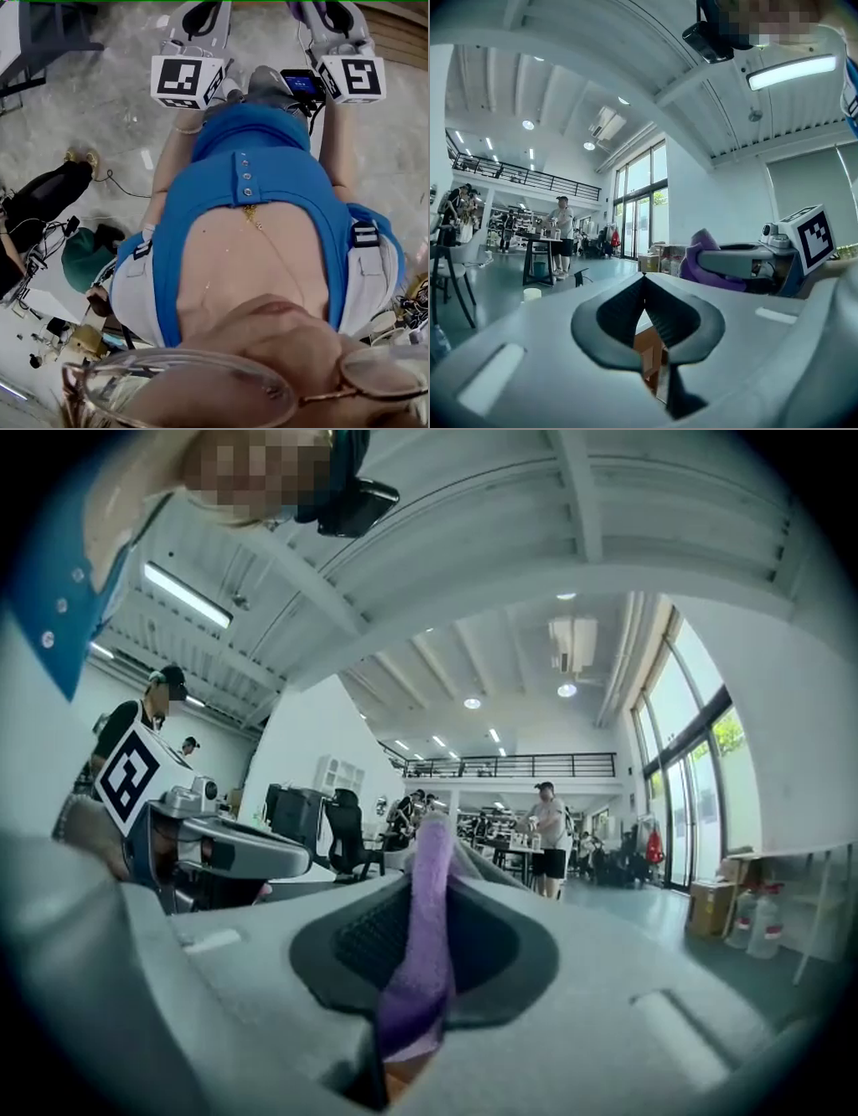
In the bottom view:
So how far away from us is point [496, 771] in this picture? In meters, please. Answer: 6.79 meters.
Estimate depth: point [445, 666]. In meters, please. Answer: 6.33 meters.
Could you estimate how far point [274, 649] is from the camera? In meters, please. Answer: 1.97 meters.
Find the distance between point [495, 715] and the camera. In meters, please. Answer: 7.16 meters.
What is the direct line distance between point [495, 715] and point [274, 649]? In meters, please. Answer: 6.83 meters.
